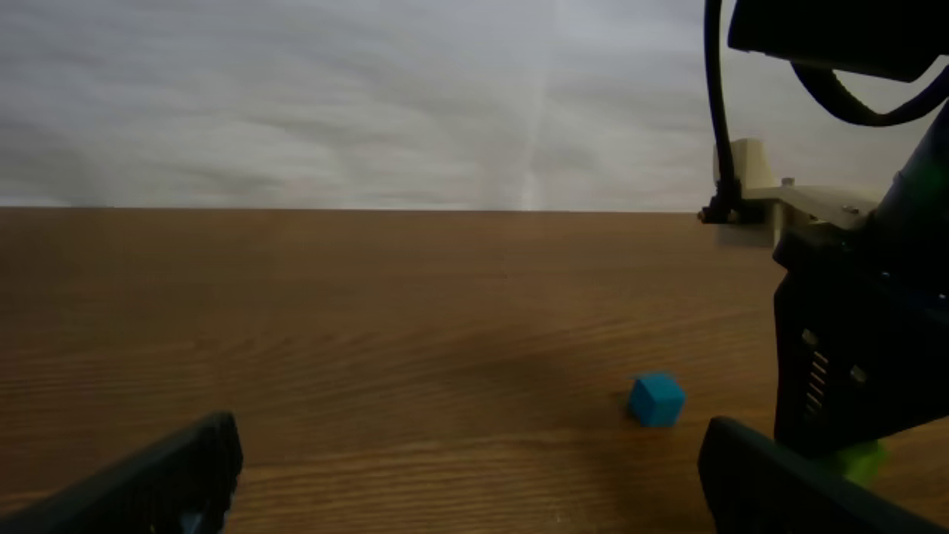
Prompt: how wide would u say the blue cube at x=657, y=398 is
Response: About 3.8 centimetres

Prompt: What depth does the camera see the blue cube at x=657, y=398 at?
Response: About 33.9 centimetres

